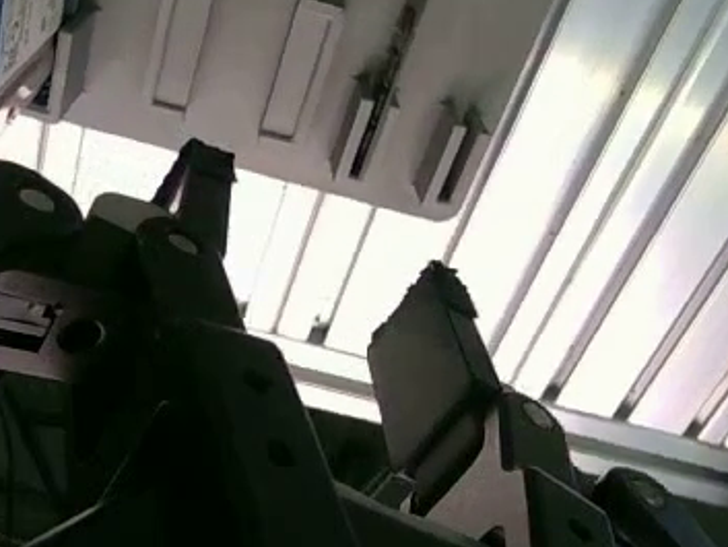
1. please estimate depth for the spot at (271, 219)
35.3 centimetres.
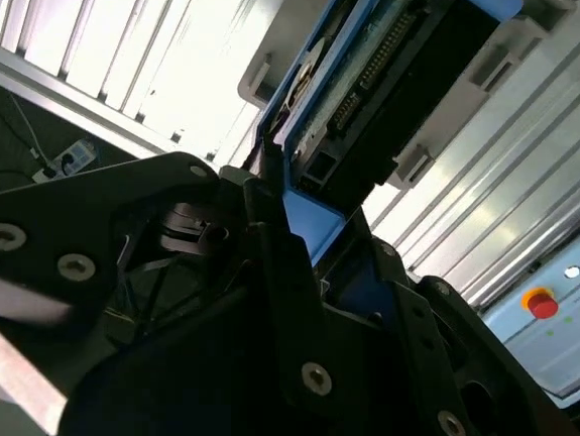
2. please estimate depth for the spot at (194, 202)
10.3 centimetres.
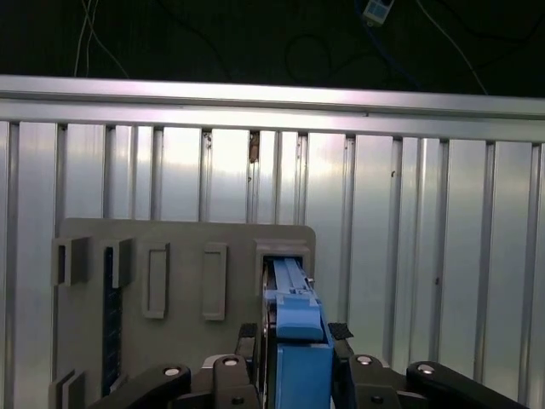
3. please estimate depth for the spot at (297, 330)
12.1 centimetres.
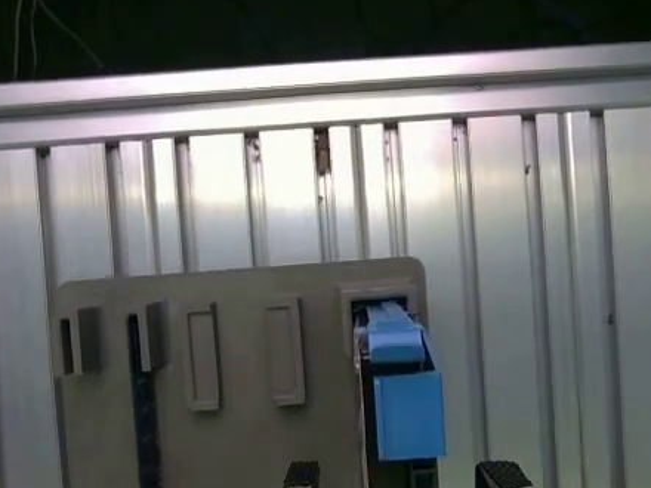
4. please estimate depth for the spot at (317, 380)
32.4 centimetres.
